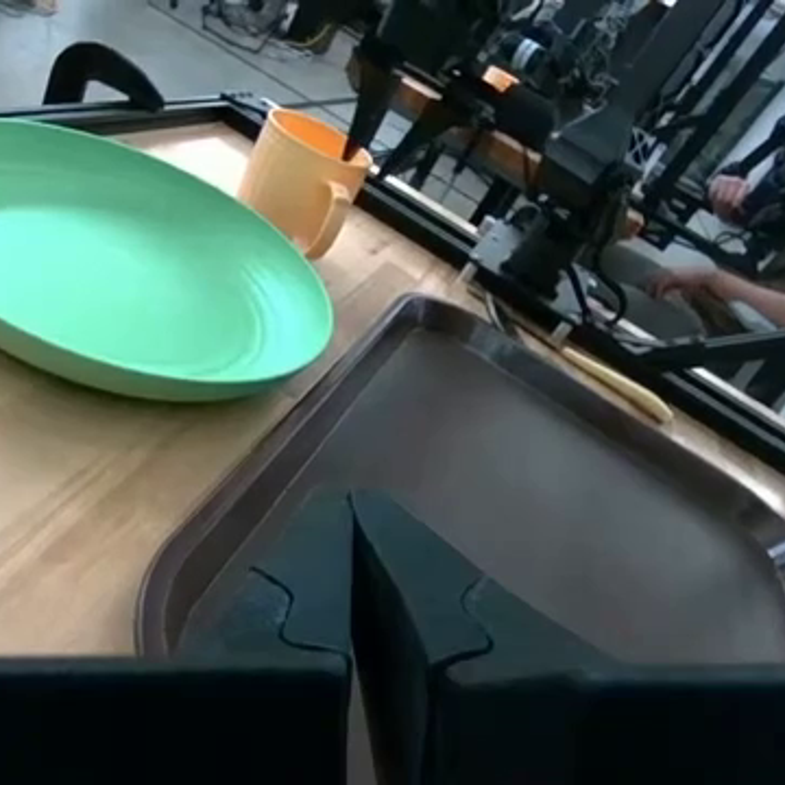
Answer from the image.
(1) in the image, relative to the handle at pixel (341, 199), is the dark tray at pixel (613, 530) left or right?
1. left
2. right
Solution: 2.
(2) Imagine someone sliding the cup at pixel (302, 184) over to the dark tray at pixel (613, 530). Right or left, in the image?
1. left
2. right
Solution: 2.
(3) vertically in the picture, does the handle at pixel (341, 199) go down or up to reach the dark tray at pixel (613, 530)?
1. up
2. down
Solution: 2.
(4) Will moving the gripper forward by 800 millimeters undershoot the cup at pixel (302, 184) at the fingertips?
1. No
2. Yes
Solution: 1.
